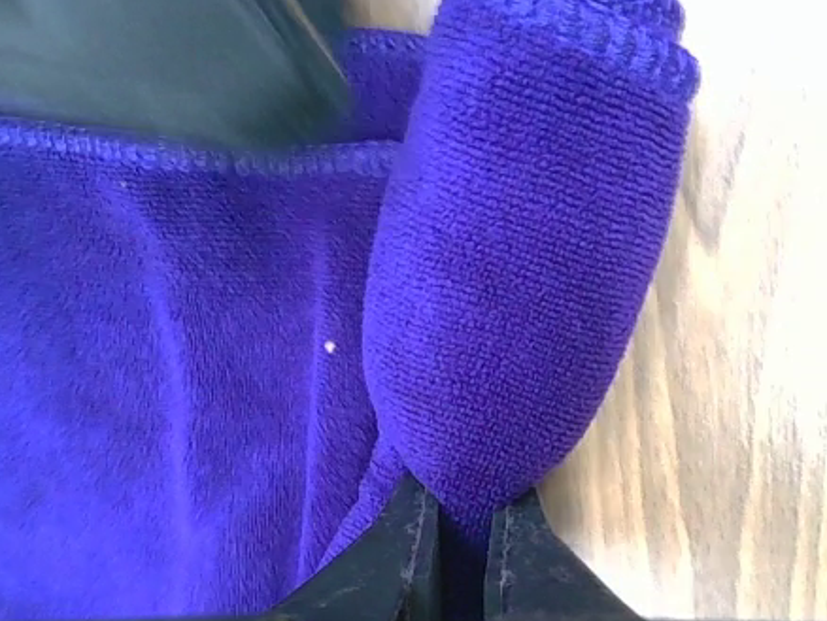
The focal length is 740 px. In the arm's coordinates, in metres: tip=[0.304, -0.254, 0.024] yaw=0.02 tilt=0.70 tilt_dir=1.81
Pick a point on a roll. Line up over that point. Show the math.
Roll: at (527, 223)
Going straight down, the gripper lands at: (482, 473)
Error right in the picture ≈ 0.016 m
Error up in the picture ≈ 0.050 m
Picture right, in the arm's axes = (cos(yaw), sin(yaw)) = (cos(0.02), sin(0.02)) = (1.000, 0.020)
Picture up, in the arm's axes = (-sin(yaw), cos(yaw)) = (-0.020, 1.000)
Move = error right × picture right + error up × picture up = 0.016 × (1.000, 0.020) + 0.050 × (-0.020, 1.000) = (0.015, 0.050) m
New position = tip + move = (0.304, -0.254) + (0.015, 0.050) = (0.319, -0.204) m
Length of the move = √(0.015² + 0.050²) = 0.052 m
Already lined up (within 0.02 m)? 0.052 ≥ 0.02, so no
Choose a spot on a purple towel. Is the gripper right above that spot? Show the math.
Purple towel: at (123, 374)
Going straight down, the gripper lands at: (482, 473)
Error right in the picture ≈ -0.079 m
Error up in the picture ≈ 0.021 m
Picture right, in the arm's axes = (cos(yaw), sin(yaw)) = (cos(0.02), sin(0.02)) = (1.000, 0.020)
Picture up, in the arm's axes = (-sin(yaw), cos(yaw)) = (-0.020, 1.000)
Move = error right × picture right + error up × picture up = -0.079 × (1.000, 0.020) + 0.021 × (-0.020, 1.000) = (-0.079, 0.019) m
New position = tip + move = (0.304, -0.254) + (-0.079, 0.019) = (0.225, -0.235) m
Length of the move = √((-0.079)² + 0.019²) = 0.081 m
Lined up (within 0.02 m)? 0.081 ≥ 0.02, so no
